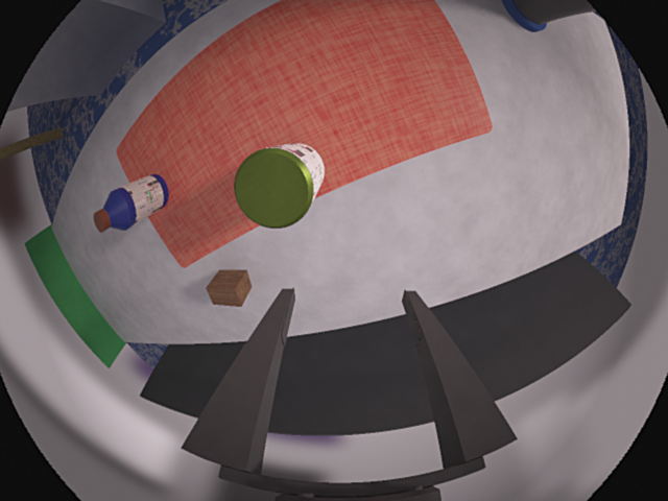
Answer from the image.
Guess how far the bottle near (133, 204) is from the lens. In centimetres, please.
Answer: 21.3 cm
Guess how far the block near (230, 287) is from the lens. In centimetres, please.
Answer: 31.5 cm
Guess how far the can near (279, 184) is from the lens. In centimetres, please.
Answer: 17.5 cm
Guess how far pixel (221, 351) is from the lens. In centimetres, please.
Answer: 74.6 cm
Guess how far pixel (344, 432) is from the lens. In centimetres, please.
Answer: 38.7 cm
Guess how far pixel (335, 317) is from the lens. In centimetres, please.
Answer: 40.1 cm
In this picture, how far from the camera is pixel (452, 76) in centimetres?
Answer: 19.5 cm
Does pixel (371, 23) sit beyond the 7.5 cm mark from the camera?
Answer: Yes
